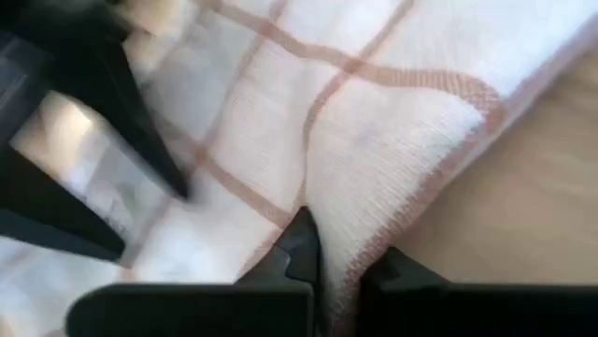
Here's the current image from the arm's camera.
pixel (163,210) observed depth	15 centimeters.
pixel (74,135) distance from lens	23 centimeters.
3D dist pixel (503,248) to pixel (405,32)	8 centimeters.
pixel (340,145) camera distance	10 centimeters.
